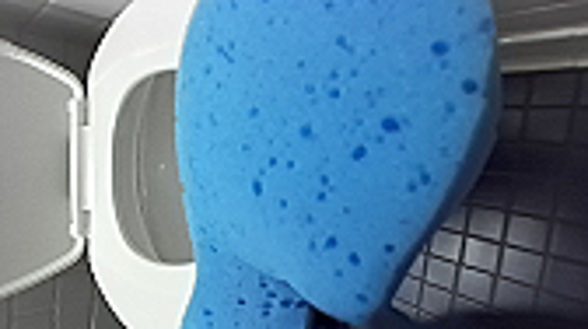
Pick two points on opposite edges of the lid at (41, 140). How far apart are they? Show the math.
Actual size ≈ 31.2 cm
Edges: (41, 278), (42, 61)
Size in the image = √((42 − 41)² + (278 − 61)²) = 217 px
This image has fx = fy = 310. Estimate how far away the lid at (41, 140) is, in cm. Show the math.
Depth = focal length × actual size ÷ size in the image = 310 × 31.2 ÷ 217 = 44.6 cm
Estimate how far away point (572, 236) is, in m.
0.41
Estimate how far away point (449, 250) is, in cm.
51.1
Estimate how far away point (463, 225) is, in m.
0.50
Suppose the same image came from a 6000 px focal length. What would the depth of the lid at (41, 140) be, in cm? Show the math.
Depth = focal length × actual size ÷ size in the image = 6000 × 31.2 ÷ 217 = 862.7 cm
